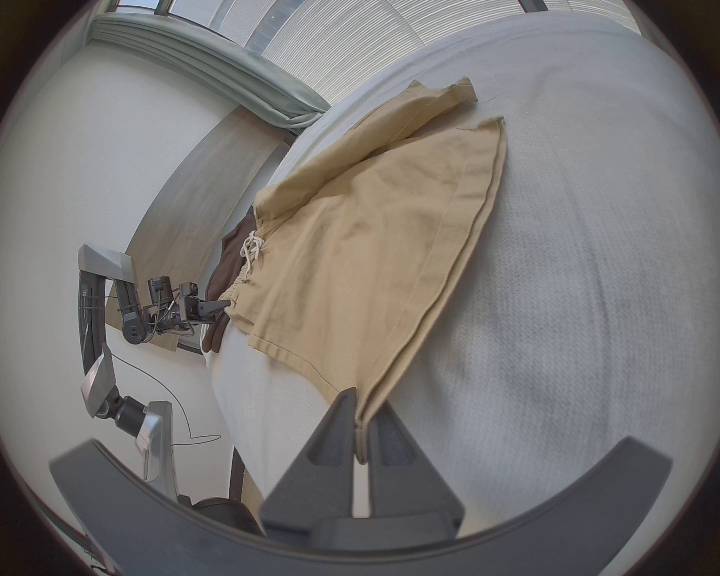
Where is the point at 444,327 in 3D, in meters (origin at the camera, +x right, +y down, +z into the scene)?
(0.044, 0.020, 0.095)

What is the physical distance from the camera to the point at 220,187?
818 millimetres

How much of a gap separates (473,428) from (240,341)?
1.159ft

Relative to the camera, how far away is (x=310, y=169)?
22.5 centimetres

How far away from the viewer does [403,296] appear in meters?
0.108

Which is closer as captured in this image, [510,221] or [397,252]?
[510,221]

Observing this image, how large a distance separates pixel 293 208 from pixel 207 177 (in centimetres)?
95.0

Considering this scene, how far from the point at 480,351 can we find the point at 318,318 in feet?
0.403

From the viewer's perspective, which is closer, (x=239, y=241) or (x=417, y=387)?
(x=417, y=387)

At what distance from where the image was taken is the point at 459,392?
78 millimetres

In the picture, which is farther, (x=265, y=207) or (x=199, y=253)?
(x=199, y=253)

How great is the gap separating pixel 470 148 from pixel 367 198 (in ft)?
0.313

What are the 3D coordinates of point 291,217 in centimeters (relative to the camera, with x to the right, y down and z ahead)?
(-11.3, -11.7, 30.1)

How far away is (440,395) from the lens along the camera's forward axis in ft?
0.273

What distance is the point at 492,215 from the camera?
0.307 feet

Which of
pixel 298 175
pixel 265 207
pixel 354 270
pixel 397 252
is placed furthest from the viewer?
pixel 265 207

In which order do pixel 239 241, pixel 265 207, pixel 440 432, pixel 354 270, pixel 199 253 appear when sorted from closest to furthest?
pixel 440 432, pixel 354 270, pixel 265 207, pixel 239 241, pixel 199 253

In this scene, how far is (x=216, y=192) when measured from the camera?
0.802m

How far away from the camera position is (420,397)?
3.52 inches

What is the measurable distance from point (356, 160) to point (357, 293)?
16.3 cm

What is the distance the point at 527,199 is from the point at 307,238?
0.624 ft

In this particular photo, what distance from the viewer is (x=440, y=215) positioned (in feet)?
0.351

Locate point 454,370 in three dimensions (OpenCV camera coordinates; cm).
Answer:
(4.6, 3.9, 8.4)
